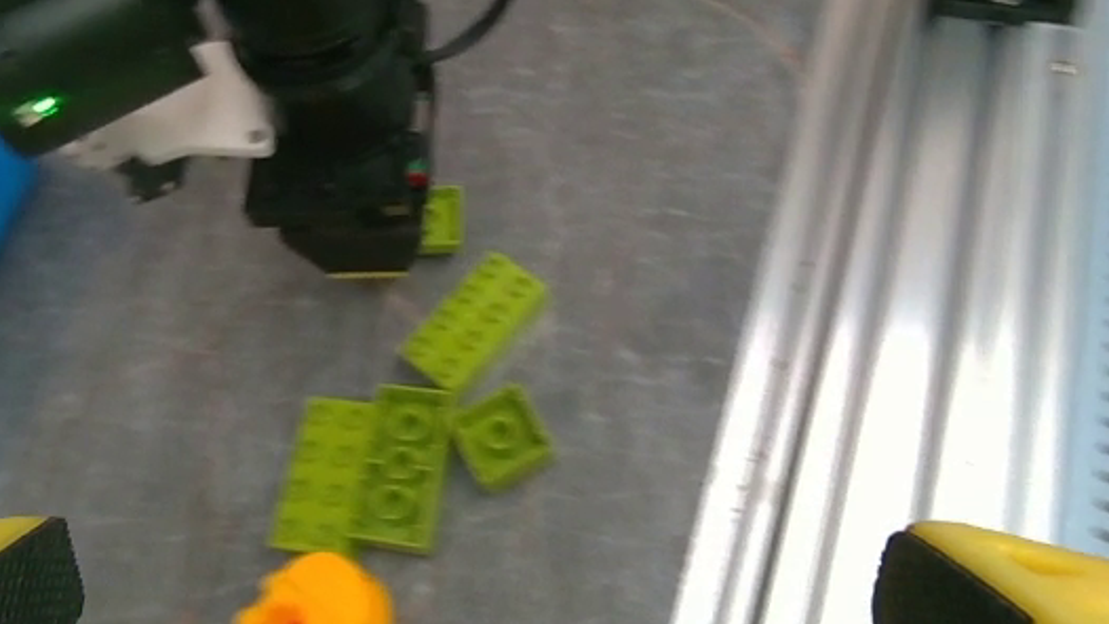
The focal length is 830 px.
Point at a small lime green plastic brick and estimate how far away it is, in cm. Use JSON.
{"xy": [479, 321], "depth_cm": 36.4}
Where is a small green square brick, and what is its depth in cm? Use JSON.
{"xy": [502, 437], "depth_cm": 34.0}
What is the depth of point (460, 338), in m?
0.36
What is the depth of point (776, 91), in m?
0.42
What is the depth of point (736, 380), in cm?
35.1
